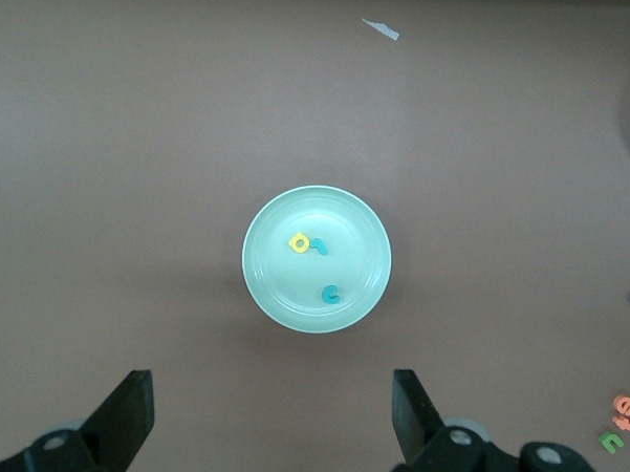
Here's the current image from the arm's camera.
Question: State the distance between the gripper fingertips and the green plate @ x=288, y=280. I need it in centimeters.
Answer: 39.6

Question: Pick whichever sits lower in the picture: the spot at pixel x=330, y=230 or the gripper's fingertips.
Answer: the gripper's fingertips

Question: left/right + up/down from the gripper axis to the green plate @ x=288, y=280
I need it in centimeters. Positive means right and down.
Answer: [-0.6, 4.9]

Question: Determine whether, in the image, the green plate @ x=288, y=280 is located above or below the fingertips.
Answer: above

